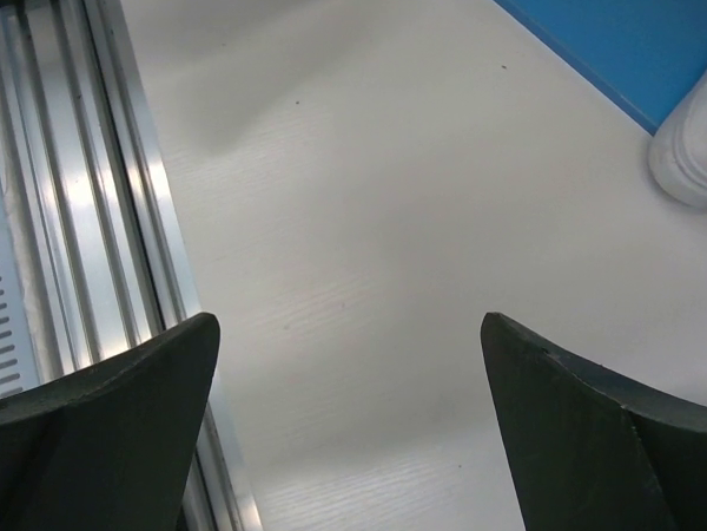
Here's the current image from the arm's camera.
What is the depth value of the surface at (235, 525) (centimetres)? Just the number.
32.7
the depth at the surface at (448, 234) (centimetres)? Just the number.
35.5
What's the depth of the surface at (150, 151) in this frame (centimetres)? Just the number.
37.8
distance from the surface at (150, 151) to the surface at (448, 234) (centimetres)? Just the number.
25.0
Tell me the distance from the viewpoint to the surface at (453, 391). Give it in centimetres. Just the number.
33.4
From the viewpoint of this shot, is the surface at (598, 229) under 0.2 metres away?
No
